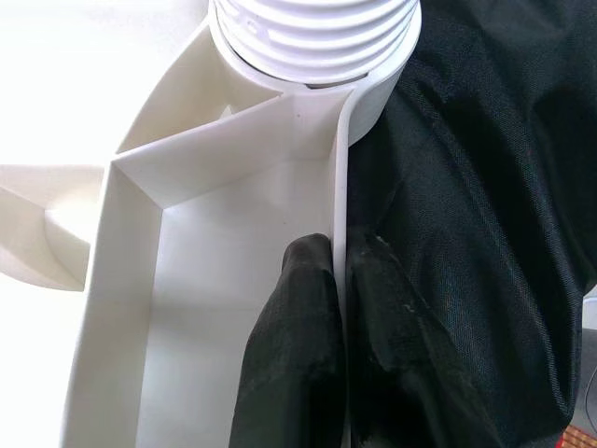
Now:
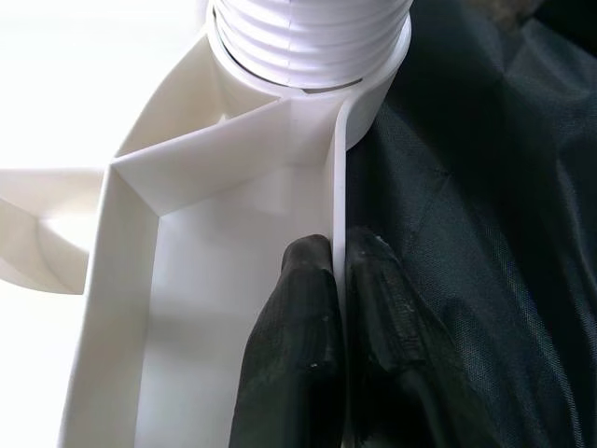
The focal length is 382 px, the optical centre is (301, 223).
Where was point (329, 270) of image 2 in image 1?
on the gripper
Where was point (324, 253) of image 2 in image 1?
on the gripper
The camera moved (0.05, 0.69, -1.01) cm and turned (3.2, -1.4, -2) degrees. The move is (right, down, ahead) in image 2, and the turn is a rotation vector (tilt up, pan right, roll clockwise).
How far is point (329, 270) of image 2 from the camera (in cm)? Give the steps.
In image 1: it moves with the camera, so can't triangulate
Depth ≈ 7.3 cm
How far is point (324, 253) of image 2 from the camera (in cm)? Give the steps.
In image 1: it moves with the camera, so can't triangulate
Depth ≈ 7.9 cm
